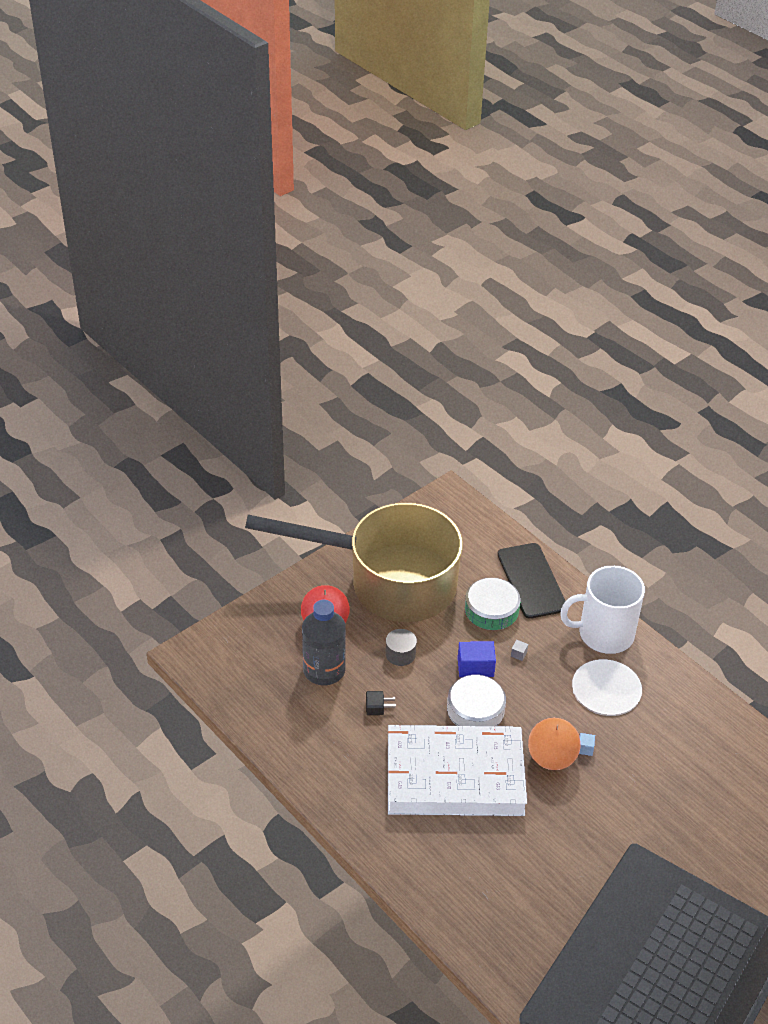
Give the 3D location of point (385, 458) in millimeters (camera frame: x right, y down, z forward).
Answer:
(4, -129, 3611)

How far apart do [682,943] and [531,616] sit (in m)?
0.58

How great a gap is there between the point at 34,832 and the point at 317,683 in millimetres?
912

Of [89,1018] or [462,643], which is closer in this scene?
[462,643]

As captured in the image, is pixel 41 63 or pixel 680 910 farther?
pixel 41 63

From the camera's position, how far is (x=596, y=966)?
75.34 inches

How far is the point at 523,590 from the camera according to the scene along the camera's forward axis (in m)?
2.37

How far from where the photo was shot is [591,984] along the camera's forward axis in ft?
6.22

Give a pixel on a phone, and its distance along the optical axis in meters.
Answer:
(532, 580), 2.385 meters

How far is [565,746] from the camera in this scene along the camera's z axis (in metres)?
2.10

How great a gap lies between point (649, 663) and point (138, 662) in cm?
127.2

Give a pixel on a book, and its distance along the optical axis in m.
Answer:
(456,770), 2.098 m

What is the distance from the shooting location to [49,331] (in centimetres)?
392.6

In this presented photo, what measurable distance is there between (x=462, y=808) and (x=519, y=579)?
0.45m

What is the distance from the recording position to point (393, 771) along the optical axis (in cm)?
209.5

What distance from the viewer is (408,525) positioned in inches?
94.87

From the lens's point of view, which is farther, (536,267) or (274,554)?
(536,267)

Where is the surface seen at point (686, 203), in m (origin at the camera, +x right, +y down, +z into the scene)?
(0.890, -0.907, 4.408)

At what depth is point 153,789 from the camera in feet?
9.62
